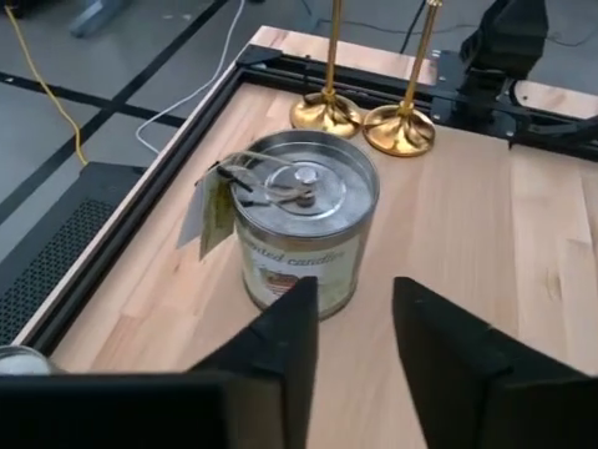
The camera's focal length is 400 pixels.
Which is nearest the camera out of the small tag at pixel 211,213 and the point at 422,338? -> The point at 422,338, I think.
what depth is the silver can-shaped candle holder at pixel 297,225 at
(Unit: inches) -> 7.6 in from the camera.
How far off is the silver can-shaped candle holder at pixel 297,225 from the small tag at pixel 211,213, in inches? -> I'd say 1.8 in.
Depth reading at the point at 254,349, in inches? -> 2.6 in, roughly.
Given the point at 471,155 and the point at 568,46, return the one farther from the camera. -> The point at 568,46 is more distant.
